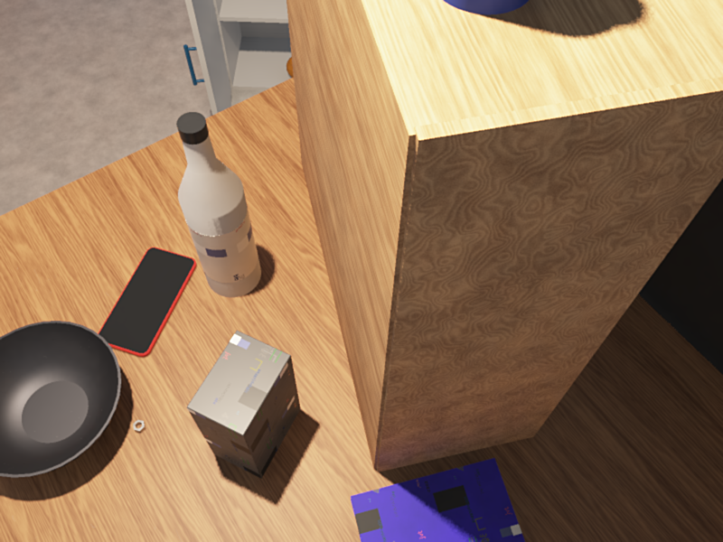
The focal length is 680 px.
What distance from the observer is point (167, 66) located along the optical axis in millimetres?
2299

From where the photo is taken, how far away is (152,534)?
0.777m

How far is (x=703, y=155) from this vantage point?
388 millimetres

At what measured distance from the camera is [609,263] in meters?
0.479

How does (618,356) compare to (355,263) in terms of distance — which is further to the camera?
(618,356)

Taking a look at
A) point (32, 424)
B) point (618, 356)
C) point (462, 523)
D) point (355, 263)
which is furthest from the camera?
point (618, 356)

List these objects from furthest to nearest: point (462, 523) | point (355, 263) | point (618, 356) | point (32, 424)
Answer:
point (618, 356) → point (32, 424) → point (462, 523) → point (355, 263)

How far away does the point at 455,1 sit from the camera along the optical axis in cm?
36.9

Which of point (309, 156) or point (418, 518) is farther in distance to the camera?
point (309, 156)

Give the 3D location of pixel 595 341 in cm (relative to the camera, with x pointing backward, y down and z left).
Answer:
(-60.4, 6.2, -20.7)

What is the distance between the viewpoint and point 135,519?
78.5 centimetres

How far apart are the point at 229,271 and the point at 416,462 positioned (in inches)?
13.17

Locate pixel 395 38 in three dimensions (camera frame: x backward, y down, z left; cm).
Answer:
(-35.9, -12.2, -1.8)

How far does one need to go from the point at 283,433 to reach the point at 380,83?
1.818 feet

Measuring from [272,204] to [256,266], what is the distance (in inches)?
5.42

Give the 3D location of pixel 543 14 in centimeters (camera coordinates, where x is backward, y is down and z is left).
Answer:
(-37.0, -13.9, -9.9)

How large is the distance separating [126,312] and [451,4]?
2.244 feet

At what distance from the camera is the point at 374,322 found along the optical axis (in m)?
0.567

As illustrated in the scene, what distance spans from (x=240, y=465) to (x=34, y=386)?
0.948 feet

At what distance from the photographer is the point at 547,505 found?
0.799m

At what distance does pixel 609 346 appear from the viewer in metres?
0.907

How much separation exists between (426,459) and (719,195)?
1.488 feet
